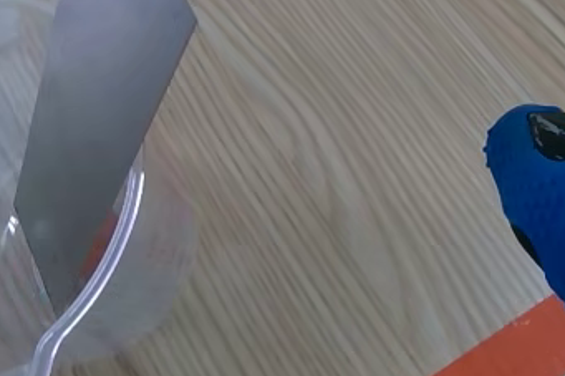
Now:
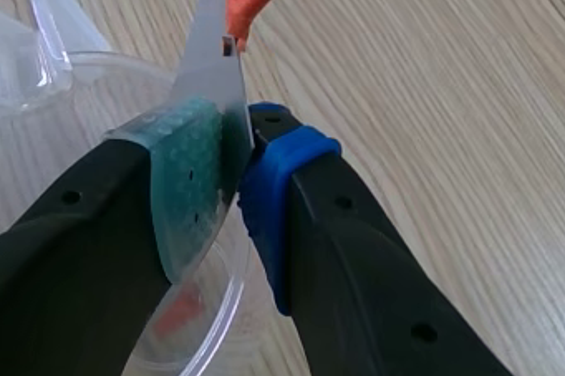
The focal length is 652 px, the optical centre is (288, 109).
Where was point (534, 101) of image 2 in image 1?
[445, 15]
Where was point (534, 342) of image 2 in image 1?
[462, 244]
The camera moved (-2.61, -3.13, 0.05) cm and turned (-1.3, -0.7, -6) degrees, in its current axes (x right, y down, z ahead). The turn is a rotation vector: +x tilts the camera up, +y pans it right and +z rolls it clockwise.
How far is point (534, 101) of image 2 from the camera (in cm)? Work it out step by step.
Match in image 1: (445, 15)
Lens distortion: small
Corrected for the turn = (445, 15) rotated by (1.3, 0.7, 6) degrees = (464, 17)
Disparity in y = 17 - 101 = -84 px
Pixels from centre = 17 - 109 = -92 px
Depth = (focal length × move down - pixels from centre × move ahead) / disparity = (652 × (-3.13) - (-92) × 0.05) / (-84) = (-2040.76 - (-4.6)) / (-84) = -2036.16 / (-84) = 24.2 cm
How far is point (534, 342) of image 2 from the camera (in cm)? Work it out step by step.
Match in image 1: (462, 244)
Lens distortion: small
Corrected for the turn = (462, 244) rotated by (1.3, 0.7, 6) degrees = (455, 247)
Disparity in y = 247 - 342 = -95 px
Pixels from centre = 247 - 109 = 138 px
Depth = (focal length × move down - pixels from centre × move ahead) / disparity = (652 × (-3.13) - 138 × 0.05) / (-95) = (-2040.76 - 6.9) / (-95) = -2047.66 / (-95) = 21.6 cm
